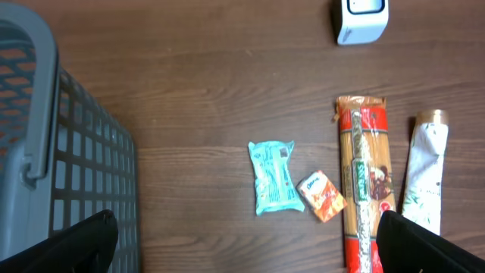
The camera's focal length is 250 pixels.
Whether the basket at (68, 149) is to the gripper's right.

no

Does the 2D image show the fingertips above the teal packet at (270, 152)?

no

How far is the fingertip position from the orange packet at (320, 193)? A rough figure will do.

0.35 m

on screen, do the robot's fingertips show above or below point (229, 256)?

above

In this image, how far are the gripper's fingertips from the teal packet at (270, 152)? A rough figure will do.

0.35 m

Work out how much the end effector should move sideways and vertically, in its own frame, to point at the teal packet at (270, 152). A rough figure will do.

right by 0.05 m, then down by 0.15 m

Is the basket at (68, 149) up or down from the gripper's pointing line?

down

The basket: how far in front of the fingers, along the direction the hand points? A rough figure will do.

0.14 m

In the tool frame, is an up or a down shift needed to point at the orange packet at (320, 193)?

down

